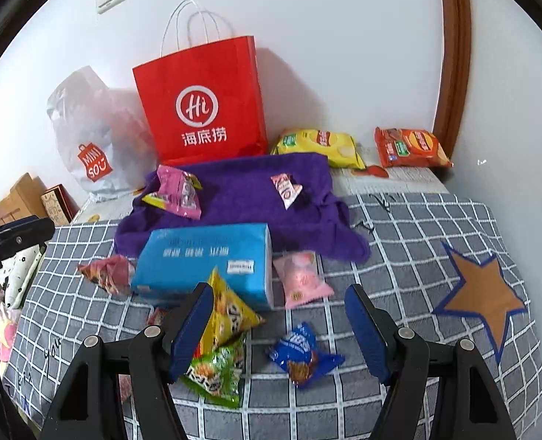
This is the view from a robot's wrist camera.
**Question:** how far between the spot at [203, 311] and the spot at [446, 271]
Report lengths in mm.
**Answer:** About 298 millimeters apart.

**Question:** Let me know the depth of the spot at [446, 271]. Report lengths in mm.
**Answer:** The camera is 231 millimeters from the spot at [446, 271].

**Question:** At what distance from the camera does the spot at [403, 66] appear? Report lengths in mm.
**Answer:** It's 381 millimeters away.

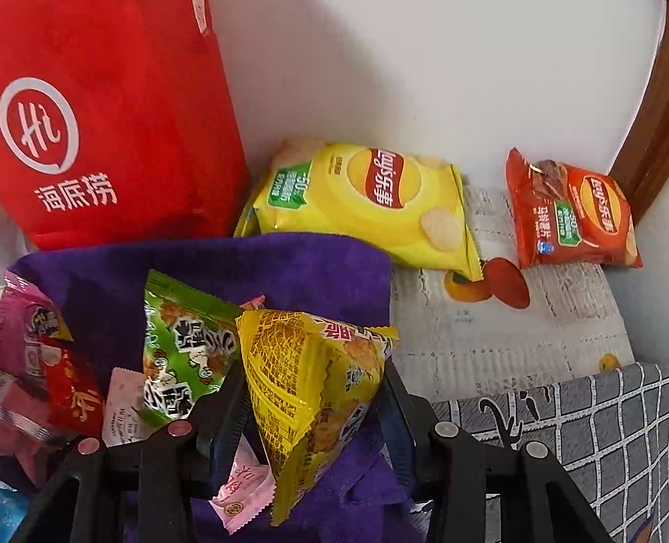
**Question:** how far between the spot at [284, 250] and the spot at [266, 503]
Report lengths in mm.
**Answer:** About 159 millimeters apart.

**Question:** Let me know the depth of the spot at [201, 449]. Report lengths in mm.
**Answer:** The camera is 65 millimeters from the spot at [201, 449].

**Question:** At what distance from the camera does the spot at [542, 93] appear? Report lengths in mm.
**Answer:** It's 228 millimeters away.

